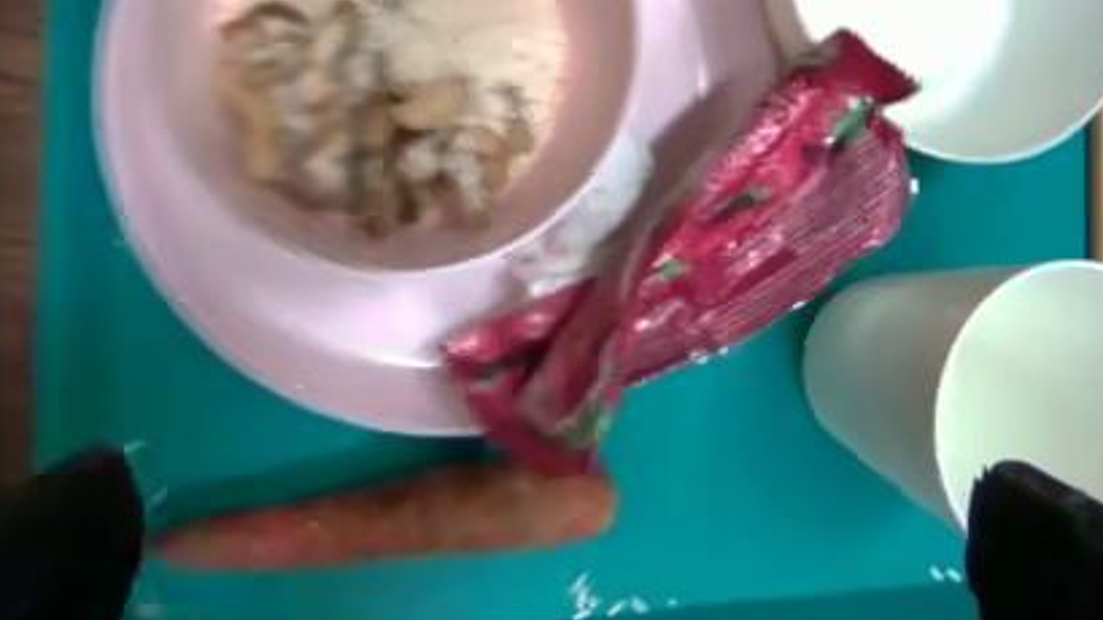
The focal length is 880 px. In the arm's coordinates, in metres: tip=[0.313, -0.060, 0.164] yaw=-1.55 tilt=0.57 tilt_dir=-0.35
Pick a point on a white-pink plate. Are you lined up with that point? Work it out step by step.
White-pink plate: at (330, 332)
Spot straight below the gripper: (430, 344)
Error right in the picture: about -0.027 m
Error up in the picture: about 0.004 m
Picture right, in the arm's axes = (cos(yaw), sin(yaw)) = (cos(-1.55), sin(-1.55)) = (0.021, -1.000)
Picture up, in the arm's axes = (-sin(yaw), cos(yaw)) = (1.000, 0.021)
Move = error right * picture right + error up * picture up = -0.027 * (0.021, -1.000) + 0.004 * (1.000, 0.021) = (0.003, 0.027) m
New position = tip + move = (0.313, -0.060) + (0.003, 0.027) = (0.316, -0.033) m
Length of the move = sqrt(0.003^2 + 0.027^2) = 0.027 m
Lined up (within 0.02 m)? 0.027 >= 0.02, so no
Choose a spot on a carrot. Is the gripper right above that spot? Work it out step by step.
Carrot: at (475, 508)
Spot straight below the gripper: (430, 344)
Error right in the picture: about 0.012 m
Error up in the picture: about -0.042 m
Picture right, in the arm's axes = (cos(yaw), sin(yaw)) = (cos(-1.55), sin(-1.55)) = (0.021, -1.000)
Picture up, in the arm's axes = (-sin(yaw), cos(yaw)) = (1.000, 0.021)
Move = error right * picture right + error up * picture up = 0.012 * (0.021, -1.000) + (-0.042) * (1.000, 0.021) = (-0.042, -0.013) m
New position = tip + move = (0.313, -0.060) + (-0.042, -0.013) = (0.271, -0.073) m
Length of the move = sqrt((-0.042)^2 + (-0.013)^2) = 0.044 m
Lined up (within 0.02 m)? 0.044 >= 0.02, so no
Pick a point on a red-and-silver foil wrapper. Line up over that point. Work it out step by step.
Red-and-silver foil wrapper: at (791, 208)
Spot straight below the gripper: (430, 344)
Error right in the picture: about 0.081 m
Error up in the picture: about 0.037 m
Picture right, in the arm's axes = (cos(yaw), sin(yaw)) = (cos(-1.55), sin(-1.55)) = (0.021, -1.000)
Picture up, in the arm's axes = (-sin(yaw), cos(yaw)) = (1.000, 0.021)
Move = error right * picture right + error up * picture up = 0.081 * (0.021, -1.000) + 0.037 * (1.000, 0.021) = (0.039, -0.080) m
New position = tip + move = (0.313, -0.060) + (0.039, -0.080) = (0.352, -0.140) m
Length of the move = sqrt(0.039^2 + (-0.080)^2) = 0.089 m
Already lined up (within 0.02 m)? 0.089 >= 0.02, so no
